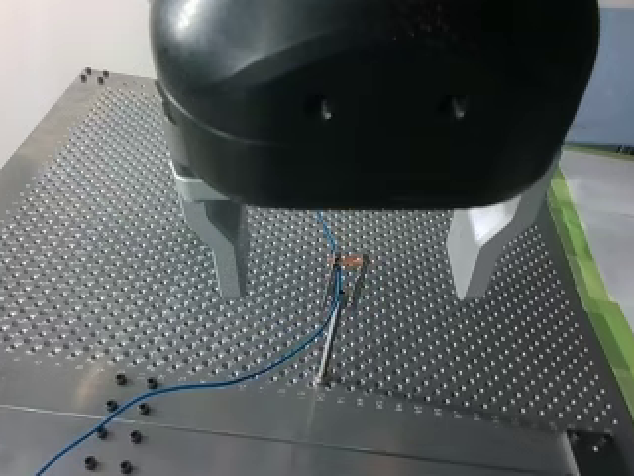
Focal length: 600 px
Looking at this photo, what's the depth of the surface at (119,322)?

63.8 cm

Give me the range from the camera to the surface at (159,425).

54.9 cm

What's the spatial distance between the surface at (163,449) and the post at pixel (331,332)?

18.9 cm

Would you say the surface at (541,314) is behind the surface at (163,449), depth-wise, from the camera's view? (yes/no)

Yes

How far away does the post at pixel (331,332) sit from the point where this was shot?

59.0 cm

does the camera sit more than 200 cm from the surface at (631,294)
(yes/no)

No

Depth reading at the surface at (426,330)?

69.7 cm

